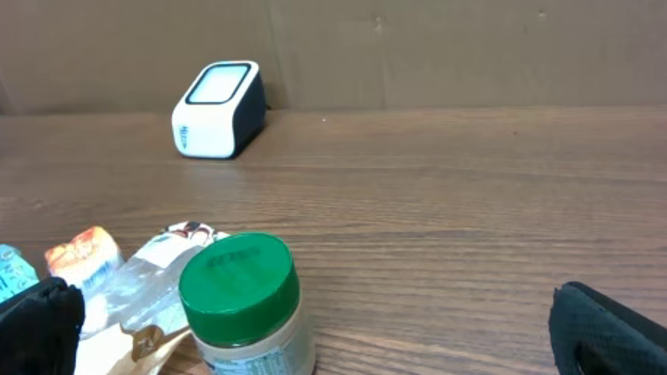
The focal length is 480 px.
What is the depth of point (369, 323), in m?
0.322
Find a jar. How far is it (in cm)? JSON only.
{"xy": [240, 286], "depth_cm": 25.5}
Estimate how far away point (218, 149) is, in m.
0.580
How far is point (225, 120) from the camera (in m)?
0.563
